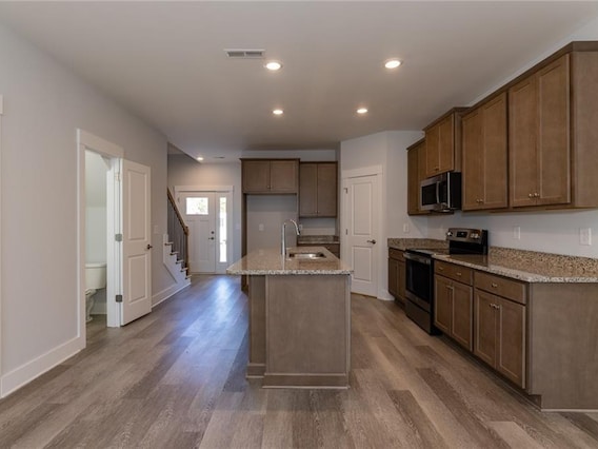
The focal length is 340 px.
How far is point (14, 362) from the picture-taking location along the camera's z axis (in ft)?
7.99

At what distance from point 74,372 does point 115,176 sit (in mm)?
2197

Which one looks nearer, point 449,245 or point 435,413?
point 435,413

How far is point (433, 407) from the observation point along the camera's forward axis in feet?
7.62

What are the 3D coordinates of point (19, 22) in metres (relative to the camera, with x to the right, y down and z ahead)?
(-1.97, -1.42, 2.32)

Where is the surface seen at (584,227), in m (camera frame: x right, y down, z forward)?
(2.05, 0.02, 2.55)

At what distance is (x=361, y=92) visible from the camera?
12.2 ft

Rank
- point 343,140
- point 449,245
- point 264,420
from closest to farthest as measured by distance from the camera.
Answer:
point 264,420
point 449,245
point 343,140

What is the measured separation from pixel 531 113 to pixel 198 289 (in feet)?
18.1

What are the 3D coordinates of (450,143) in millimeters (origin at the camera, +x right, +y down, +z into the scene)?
(1641, -878, 3799)

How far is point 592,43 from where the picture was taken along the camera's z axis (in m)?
2.28

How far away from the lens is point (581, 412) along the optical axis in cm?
229

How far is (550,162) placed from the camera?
249 centimetres

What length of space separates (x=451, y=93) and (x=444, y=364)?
9.21 ft

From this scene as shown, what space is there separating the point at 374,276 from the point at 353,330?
1.73 meters

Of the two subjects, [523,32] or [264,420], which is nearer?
[264,420]

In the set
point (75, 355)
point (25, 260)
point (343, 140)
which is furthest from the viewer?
point (343, 140)

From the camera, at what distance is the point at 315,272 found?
2443 mm

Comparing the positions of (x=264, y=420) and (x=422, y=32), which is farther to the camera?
(x=422, y=32)

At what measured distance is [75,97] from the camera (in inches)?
125

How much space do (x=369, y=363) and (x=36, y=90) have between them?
360 centimetres

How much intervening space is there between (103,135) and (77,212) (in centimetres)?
99

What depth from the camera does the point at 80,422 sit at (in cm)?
206
